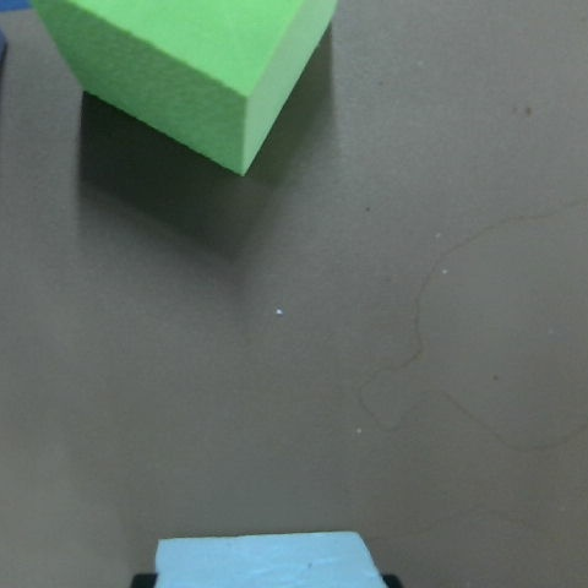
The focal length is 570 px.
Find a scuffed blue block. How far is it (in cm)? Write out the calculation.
Pixel: (303, 560)
Edge pixels: (156, 559), (371, 559)
Size in the image = 371 - 156 = 215 px
True size ~ 6.0 cm
Distance = focal length * true size / size in the image = 570 * 6.0 / 215 = 15.9 cm
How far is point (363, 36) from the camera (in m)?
0.18
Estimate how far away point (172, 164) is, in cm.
18.6
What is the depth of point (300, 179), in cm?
18.3
